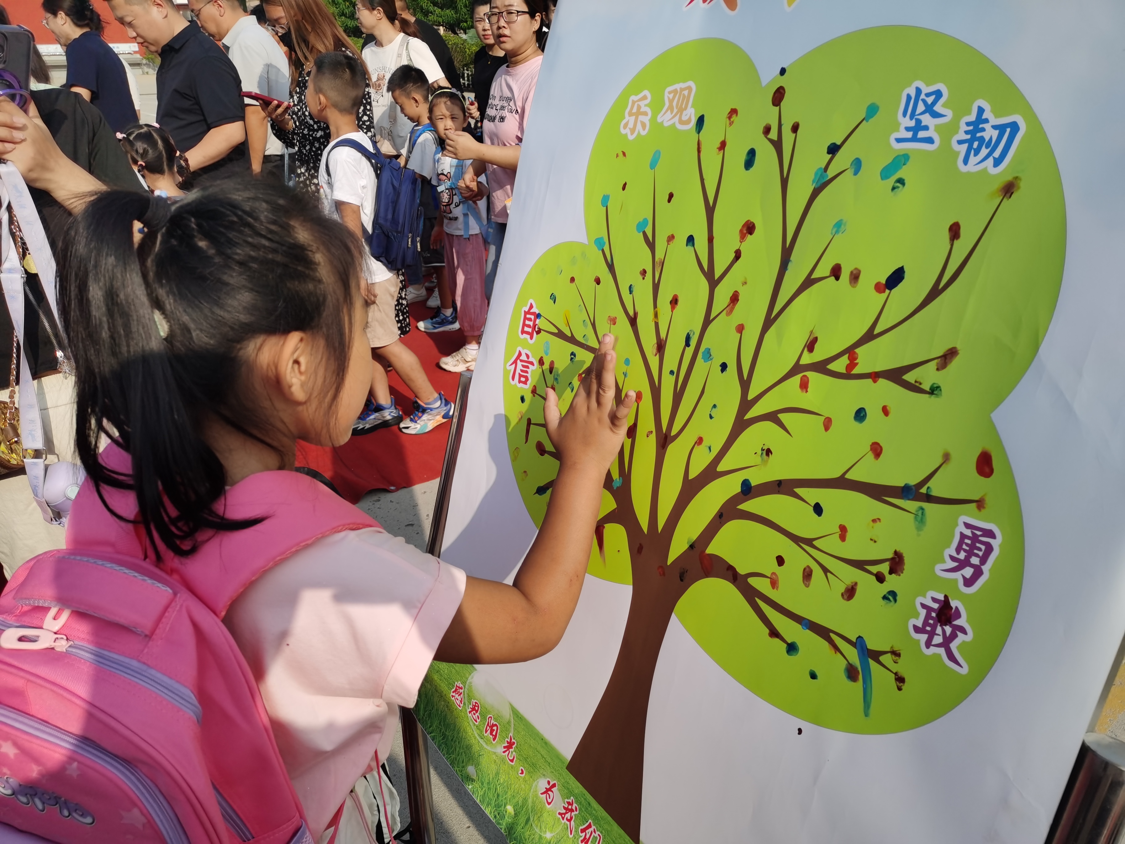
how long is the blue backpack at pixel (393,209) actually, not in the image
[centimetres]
Approx. 39 cm
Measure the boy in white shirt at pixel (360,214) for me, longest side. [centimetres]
Approx. 117 cm
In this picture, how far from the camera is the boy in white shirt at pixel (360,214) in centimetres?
Approx. 320 cm
